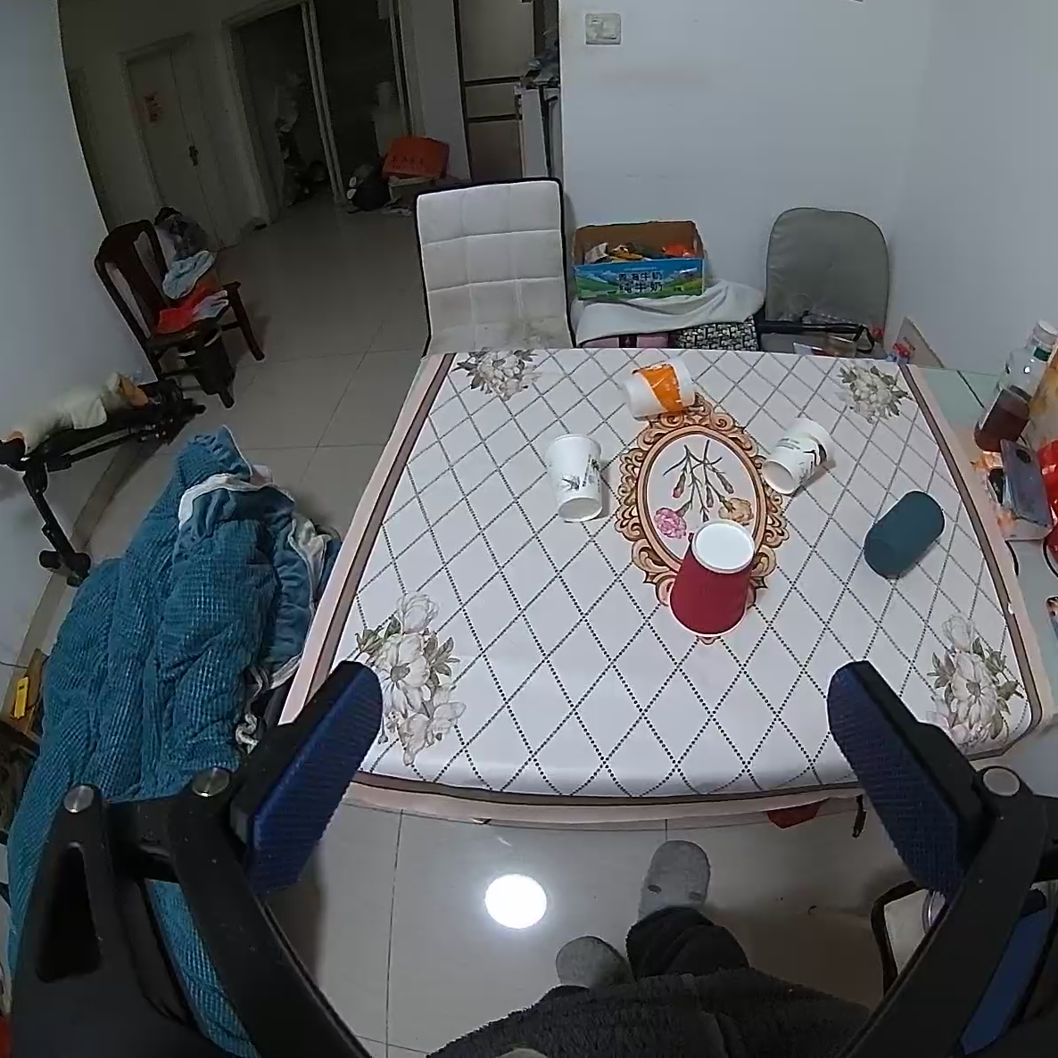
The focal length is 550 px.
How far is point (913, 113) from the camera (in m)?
1.052
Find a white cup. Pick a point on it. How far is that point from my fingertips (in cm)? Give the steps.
Where the fingertips would meet: pixel (600, 648), depth ≈ 13.1 cm
White cup: pixel (575, 472), depth ≈ 64.1 cm
Ahead = object depth - fingertip depth = 64.1 - 13.1 = 51.0 cm
Right of the fingertips ≈ -3.0 cm
Down from the fingertips ≈ -7.4 cm
Distance = √(ahead² + right² + down²) = √(51.0² + (-3.0)² + (-7.4)²) = 51.6 cm
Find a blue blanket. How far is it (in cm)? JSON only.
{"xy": [169, 632], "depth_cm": 78.7}
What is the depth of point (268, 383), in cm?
210.6
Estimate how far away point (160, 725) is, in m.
0.734
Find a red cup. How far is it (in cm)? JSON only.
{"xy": [714, 576], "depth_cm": 50.0}
